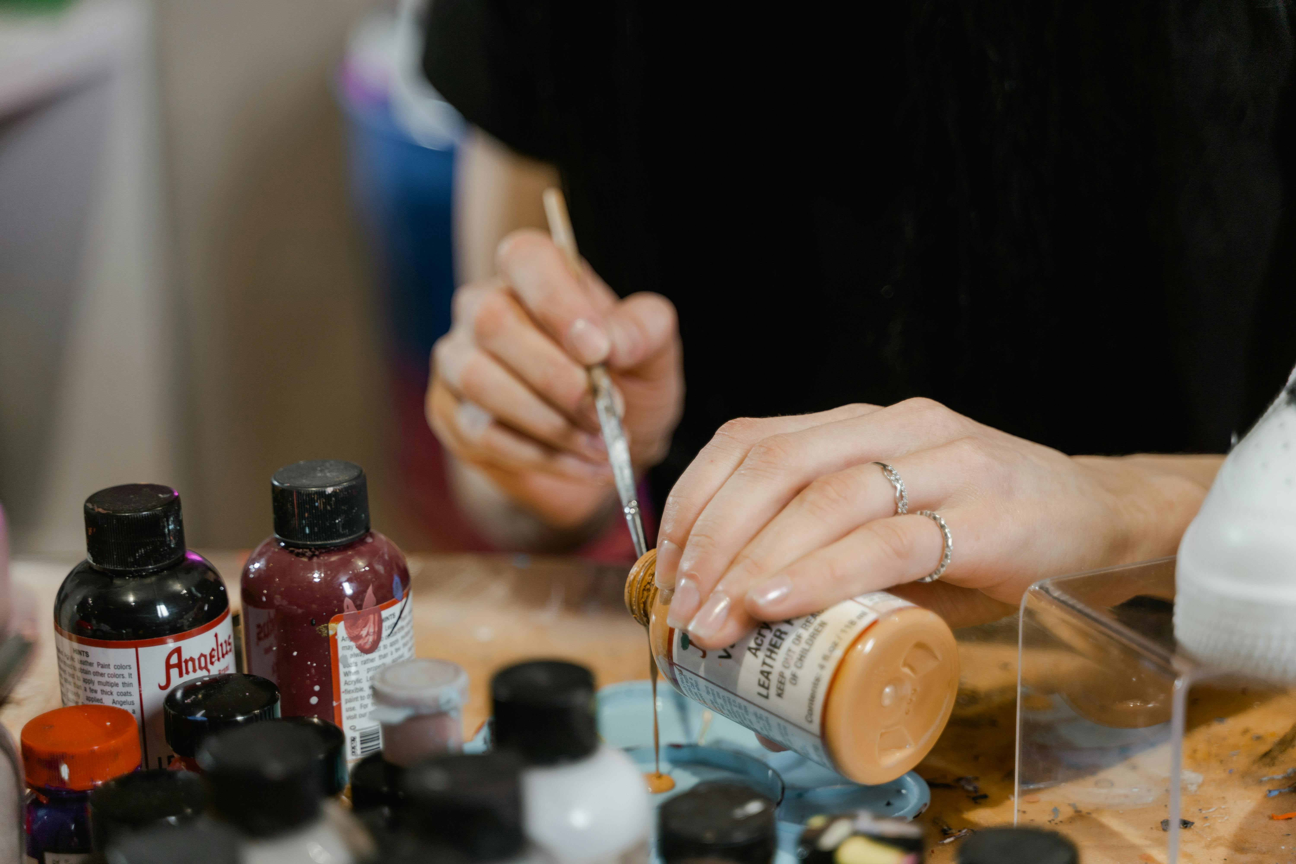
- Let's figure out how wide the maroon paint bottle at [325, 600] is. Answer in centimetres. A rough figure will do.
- ~5 cm
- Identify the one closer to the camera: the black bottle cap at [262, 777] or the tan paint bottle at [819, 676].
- the black bottle cap
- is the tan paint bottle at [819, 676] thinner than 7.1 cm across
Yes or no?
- yes
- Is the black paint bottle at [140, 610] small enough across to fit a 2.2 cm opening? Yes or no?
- no
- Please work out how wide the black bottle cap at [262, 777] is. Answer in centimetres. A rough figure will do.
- ~3 cm
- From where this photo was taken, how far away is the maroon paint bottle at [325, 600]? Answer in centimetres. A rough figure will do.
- ~49 cm
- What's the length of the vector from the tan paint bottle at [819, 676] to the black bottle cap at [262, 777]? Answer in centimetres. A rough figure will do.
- ~14 cm
